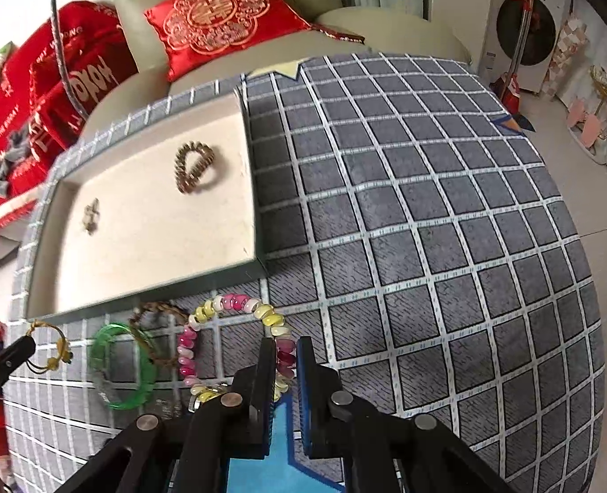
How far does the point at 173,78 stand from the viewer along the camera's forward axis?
0.603 metres

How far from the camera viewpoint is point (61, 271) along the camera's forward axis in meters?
0.234

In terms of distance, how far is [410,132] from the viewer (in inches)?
9.55

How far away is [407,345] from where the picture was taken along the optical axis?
16.4cm

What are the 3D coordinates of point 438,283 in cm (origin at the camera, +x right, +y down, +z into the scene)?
(9.7, 2.4, 17.8)

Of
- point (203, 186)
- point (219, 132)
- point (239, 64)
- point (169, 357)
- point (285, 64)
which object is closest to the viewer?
point (169, 357)

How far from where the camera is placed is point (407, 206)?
0.207m

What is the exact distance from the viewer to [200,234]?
0.220 meters

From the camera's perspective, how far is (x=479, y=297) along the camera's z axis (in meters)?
0.169

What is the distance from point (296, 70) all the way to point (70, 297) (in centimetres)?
39.5

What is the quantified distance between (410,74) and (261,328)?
35.2 cm

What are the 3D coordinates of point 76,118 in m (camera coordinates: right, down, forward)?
(-0.691, -0.435, 0.566)

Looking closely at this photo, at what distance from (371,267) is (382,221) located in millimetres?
39

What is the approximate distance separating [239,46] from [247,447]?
803 mm

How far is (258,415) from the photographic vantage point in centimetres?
6.4

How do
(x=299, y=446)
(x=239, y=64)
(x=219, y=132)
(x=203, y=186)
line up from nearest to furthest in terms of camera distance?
(x=299, y=446) → (x=203, y=186) → (x=219, y=132) → (x=239, y=64)

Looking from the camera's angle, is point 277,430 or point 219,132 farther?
point 219,132

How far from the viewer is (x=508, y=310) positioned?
0.527ft

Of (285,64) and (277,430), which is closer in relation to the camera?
(277,430)

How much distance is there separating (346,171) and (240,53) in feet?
1.924

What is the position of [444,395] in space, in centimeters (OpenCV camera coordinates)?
(9.7, 9.6, 14.5)

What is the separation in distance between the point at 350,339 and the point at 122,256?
22.0 centimetres

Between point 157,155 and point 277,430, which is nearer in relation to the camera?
point 277,430
